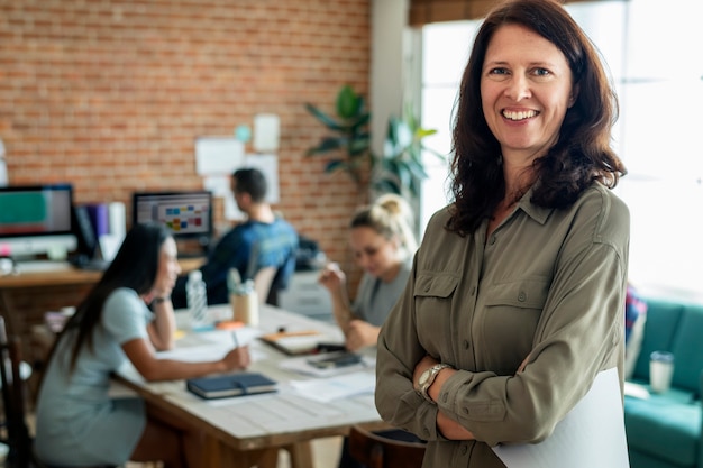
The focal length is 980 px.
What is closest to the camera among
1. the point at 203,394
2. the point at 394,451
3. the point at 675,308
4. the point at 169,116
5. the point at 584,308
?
the point at 584,308

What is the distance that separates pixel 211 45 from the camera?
653cm

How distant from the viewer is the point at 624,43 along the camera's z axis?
562 cm

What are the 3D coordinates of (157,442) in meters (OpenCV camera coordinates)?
(-0.68, 0.73, 3.41)

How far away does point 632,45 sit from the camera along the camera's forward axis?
5.60 meters

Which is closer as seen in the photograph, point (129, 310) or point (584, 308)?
point (584, 308)

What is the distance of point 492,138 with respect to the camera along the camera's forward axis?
5.62 feet

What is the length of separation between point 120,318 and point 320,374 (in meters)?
0.68

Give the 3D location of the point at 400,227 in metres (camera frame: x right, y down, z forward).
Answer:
(0.19, -0.03, 3.79)

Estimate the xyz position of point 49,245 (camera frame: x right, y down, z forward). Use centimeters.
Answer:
(-180, 7, 582)

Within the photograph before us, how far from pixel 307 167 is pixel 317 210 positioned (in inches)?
12.4

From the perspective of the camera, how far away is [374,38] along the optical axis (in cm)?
706

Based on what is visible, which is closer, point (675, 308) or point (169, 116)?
point (675, 308)

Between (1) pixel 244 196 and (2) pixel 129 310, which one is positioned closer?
(2) pixel 129 310

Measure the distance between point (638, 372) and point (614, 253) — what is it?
3.54 meters

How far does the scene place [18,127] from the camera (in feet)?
19.4

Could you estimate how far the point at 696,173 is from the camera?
5336 millimetres

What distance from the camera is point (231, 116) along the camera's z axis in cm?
663

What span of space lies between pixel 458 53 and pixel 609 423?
18.0 ft

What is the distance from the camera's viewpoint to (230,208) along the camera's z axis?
21.7ft

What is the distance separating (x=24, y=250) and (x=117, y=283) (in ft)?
8.80

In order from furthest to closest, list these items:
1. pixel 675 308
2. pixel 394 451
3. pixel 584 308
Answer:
pixel 675 308, pixel 394 451, pixel 584 308

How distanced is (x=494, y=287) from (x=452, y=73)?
215 inches
